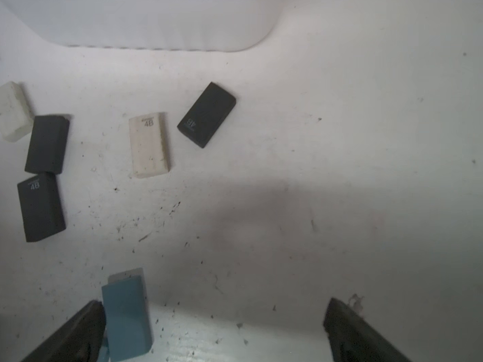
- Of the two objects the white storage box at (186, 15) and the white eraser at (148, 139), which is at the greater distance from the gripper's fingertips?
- The white storage box
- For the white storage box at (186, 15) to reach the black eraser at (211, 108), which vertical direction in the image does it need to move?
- Down
